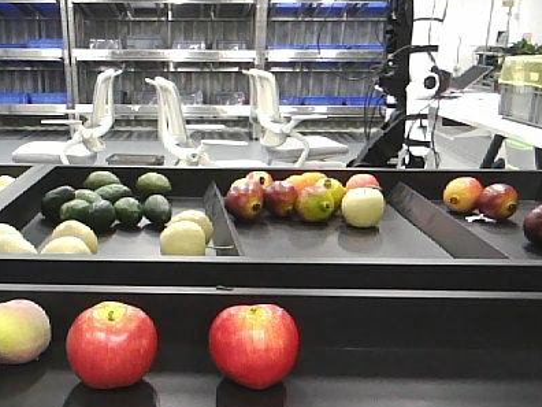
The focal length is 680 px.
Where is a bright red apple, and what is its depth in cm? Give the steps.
Pixel: (500, 198)
Endpoints: (490, 217), (507, 183)
Span in pixels = √((507 − 490)² + (217 − 183)²) = 38 px
Actual span ≈ 7.2 cm
Distance = focal length × actual span ÷ span in pixels = 680 × 7.2 ÷ 38 = 128.8 cm
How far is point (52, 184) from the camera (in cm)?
151.6
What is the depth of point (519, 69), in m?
2.378
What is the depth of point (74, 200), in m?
1.318
